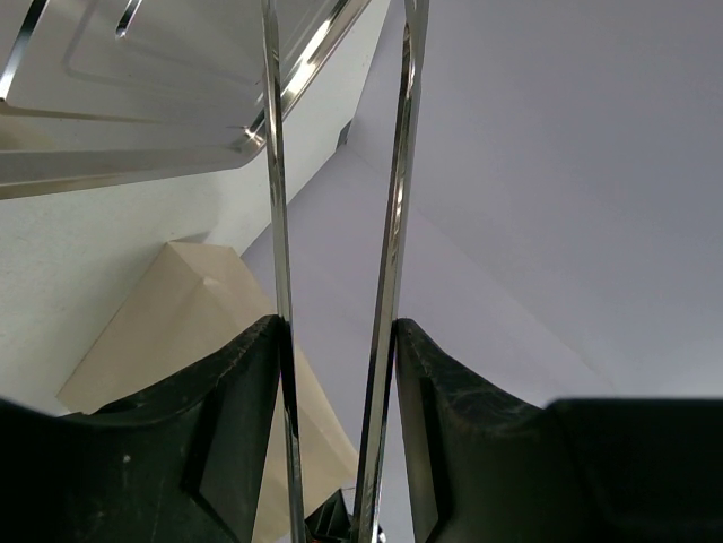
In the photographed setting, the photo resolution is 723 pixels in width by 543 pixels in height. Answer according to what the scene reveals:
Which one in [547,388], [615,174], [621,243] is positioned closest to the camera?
[615,174]

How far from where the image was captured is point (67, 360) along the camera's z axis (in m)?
0.481

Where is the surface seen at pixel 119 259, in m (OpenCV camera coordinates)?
(-0.214, -0.015, 0.404)

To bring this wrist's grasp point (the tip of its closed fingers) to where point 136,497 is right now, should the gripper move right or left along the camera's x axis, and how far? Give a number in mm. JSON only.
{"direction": "left", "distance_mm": 23}

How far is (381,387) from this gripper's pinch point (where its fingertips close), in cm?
2.6

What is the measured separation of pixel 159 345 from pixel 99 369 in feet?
0.321

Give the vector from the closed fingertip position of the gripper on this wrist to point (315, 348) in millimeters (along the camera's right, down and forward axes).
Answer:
(-74, 138, 793)

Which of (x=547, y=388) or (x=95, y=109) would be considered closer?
(x=95, y=109)

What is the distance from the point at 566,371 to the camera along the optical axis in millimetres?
1022

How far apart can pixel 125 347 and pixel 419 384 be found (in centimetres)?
49.4

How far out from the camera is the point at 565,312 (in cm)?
93.2

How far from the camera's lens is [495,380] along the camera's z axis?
995 mm

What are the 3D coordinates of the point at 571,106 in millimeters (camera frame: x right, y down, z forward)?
(224, -173, 452)

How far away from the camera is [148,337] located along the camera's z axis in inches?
19.29

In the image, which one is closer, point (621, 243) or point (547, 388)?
point (621, 243)

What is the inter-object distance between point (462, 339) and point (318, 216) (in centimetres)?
42.0

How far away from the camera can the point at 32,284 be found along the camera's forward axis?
0.310 metres

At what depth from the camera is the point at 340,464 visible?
411mm

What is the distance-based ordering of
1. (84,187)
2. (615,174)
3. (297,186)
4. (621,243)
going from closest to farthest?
(84,187) < (615,174) < (621,243) < (297,186)

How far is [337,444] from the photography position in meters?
0.422

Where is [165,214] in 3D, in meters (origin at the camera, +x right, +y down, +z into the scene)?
(-0.177, -0.058, 0.416)

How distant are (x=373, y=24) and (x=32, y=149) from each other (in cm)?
42.0

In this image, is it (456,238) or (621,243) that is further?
(456,238)

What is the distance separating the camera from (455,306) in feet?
3.251

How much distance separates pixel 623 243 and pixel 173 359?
1.949 ft

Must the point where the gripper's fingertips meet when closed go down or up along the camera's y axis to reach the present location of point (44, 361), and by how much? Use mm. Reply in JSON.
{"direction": "down", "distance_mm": 67}

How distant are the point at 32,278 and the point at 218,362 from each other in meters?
0.280
